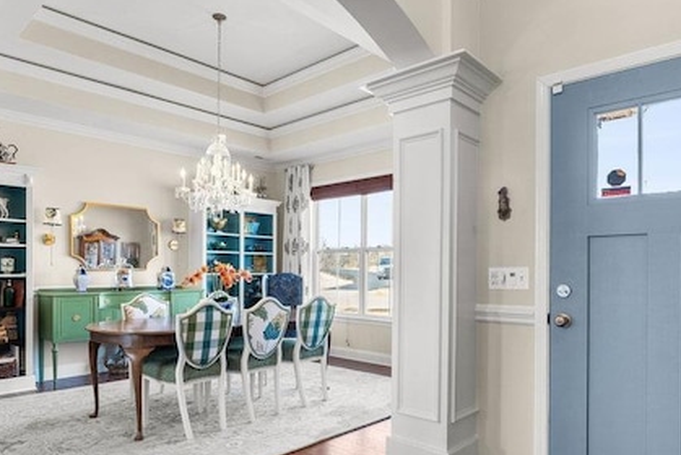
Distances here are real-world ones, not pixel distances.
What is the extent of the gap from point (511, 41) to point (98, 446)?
343 centimetres

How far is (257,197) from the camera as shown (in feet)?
22.8

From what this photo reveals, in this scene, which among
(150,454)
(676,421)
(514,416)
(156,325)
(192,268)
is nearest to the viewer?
(676,421)

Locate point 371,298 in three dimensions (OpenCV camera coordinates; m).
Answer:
(0.39, 0.94, 6.32)

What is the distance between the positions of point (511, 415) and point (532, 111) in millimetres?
1544

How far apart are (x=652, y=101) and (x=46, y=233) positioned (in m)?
5.25

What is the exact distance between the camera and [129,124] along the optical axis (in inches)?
206

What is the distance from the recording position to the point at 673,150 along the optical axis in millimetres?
2114

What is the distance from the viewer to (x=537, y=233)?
7.96 feet

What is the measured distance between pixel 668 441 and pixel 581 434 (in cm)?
34

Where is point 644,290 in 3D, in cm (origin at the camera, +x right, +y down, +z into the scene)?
(132, 28, 214)

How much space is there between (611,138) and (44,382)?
527 centimetres

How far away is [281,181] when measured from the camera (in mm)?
7249

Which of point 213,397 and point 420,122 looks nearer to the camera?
point 420,122

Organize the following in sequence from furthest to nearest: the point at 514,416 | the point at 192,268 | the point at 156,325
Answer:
the point at 192,268 > the point at 156,325 > the point at 514,416

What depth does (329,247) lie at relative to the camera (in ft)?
22.4

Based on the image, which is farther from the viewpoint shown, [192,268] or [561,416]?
[192,268]

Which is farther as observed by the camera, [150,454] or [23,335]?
[23,335]

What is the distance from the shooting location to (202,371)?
3.32 m

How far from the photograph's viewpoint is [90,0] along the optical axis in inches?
160

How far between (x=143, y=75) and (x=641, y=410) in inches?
190

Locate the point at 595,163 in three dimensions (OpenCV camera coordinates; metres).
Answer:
(1.16, -0.28, 2.30)

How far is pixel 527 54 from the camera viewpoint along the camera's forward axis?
259cm
